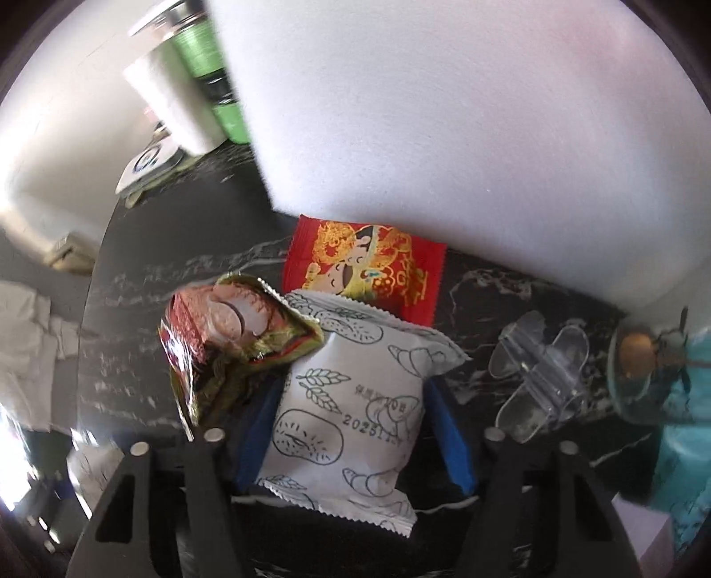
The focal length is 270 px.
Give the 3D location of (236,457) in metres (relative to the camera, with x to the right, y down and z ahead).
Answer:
(-0.034, 0.047, 0.064)

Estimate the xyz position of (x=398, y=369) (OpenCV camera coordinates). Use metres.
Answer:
(0.017, 0.028, 0.100)

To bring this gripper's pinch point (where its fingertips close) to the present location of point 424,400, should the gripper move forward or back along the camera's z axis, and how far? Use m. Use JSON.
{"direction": "back", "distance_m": 0.026}

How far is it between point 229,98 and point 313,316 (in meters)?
0.185

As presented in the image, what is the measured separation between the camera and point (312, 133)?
83 mm

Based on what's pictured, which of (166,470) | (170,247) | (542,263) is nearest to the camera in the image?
(166,470)

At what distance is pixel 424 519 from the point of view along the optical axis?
9.7 centimetres

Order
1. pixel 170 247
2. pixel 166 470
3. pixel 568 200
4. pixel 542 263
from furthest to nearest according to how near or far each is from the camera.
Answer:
pixel 170 247
pixel 542 263
pixel 568 200
pixel 166 470

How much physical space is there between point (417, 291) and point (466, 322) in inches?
1.17

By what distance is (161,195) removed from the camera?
19.9 cm

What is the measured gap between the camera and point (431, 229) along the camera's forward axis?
12.0cm

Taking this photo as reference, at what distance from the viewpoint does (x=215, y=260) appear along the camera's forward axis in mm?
163

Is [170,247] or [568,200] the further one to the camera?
[170,247]

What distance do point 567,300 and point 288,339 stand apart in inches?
5.81

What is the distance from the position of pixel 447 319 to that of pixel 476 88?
103 millimetres

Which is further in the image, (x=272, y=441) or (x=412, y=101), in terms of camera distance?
(x=272, y=441)

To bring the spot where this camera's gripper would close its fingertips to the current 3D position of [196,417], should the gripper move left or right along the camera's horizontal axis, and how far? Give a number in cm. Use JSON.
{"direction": "left", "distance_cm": 6.8}

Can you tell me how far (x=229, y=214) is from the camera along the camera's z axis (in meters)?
0.173

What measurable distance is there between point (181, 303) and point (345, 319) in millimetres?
69

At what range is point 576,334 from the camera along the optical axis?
112 millimetres

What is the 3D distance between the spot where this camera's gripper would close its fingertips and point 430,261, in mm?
65

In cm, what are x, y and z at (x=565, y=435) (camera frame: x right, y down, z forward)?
(11.2, 7.4, 9.6)

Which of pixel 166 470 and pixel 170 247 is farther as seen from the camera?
pixel 170 247

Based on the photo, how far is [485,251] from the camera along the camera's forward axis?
0.416 ft

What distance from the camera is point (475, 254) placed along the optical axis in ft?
0.438

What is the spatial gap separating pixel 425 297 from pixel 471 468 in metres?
0.083

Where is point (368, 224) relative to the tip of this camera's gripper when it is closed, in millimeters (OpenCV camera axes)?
(6, -72, 2)
